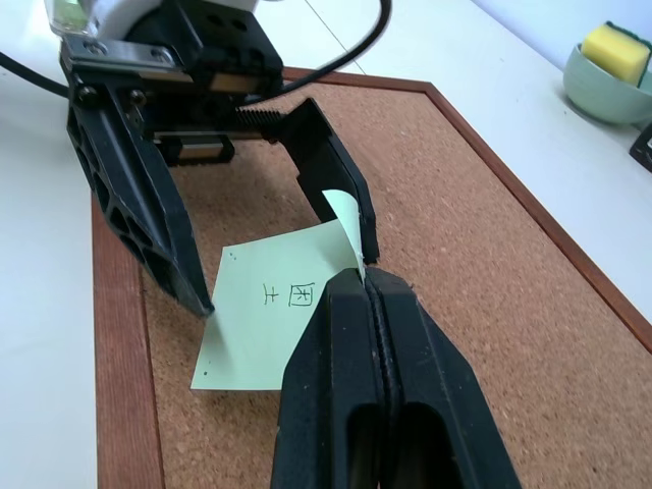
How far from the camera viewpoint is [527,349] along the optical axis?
201 mm

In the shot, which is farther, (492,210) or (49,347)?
(492,210)

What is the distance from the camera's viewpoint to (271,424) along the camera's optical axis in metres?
0.14

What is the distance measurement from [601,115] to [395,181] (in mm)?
379

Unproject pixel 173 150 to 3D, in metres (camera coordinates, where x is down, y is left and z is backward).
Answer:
(-0.037, 0.057, -0.156)

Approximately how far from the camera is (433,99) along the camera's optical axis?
366 millimetres

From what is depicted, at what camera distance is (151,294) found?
0.16 meters

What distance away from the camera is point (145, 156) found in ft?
0.40

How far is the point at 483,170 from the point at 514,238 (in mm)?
71

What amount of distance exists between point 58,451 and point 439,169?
0.27m

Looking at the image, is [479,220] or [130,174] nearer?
[130,174]

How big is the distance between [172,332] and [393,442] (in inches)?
4.57

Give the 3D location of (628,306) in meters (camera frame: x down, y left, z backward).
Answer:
(0.038, -0.191, -0.247)

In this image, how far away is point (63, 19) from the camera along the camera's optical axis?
0.29 metres

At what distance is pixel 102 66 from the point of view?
0.392ft

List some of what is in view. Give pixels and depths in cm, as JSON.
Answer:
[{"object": "thin pale green square note", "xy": [267, 306], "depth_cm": 12.5}]

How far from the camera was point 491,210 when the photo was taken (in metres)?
0.28

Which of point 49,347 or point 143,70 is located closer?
point 143,70
